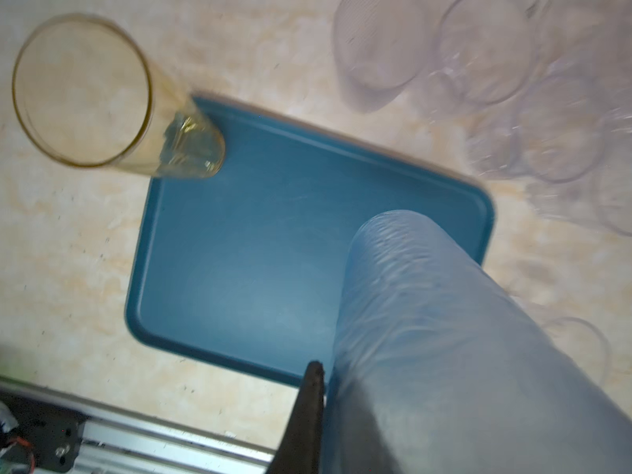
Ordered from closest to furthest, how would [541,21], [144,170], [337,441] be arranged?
[337,441], [144,170], [541,21]

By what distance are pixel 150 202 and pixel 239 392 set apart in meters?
0.235

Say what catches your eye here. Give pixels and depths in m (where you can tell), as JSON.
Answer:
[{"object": "teal-blue tray", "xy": [255, 229], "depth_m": 0.311}, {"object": "blue-grey glass", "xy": [439, 349]}, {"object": "tall amber glass", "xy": [111, 106]}]

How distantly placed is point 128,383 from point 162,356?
5.4cm

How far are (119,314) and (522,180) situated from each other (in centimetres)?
50.1

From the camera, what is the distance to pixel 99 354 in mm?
334

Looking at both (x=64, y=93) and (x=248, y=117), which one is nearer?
(x=64, y=93)

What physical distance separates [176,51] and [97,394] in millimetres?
388

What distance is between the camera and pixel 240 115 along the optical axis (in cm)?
29.7

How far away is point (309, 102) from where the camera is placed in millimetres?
299

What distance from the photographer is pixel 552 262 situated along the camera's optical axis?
1.017 feet

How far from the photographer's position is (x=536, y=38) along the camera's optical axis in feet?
0.936

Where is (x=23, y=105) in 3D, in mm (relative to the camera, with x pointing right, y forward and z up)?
(-173, 165, 73)

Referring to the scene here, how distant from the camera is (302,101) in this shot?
0.299 metres

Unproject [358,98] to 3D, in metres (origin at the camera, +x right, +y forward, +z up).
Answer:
(0.049, 0.297, 0.146)

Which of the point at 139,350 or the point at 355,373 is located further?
the point at 139,350

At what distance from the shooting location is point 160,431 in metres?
0.339

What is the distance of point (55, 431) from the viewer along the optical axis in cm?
33.2
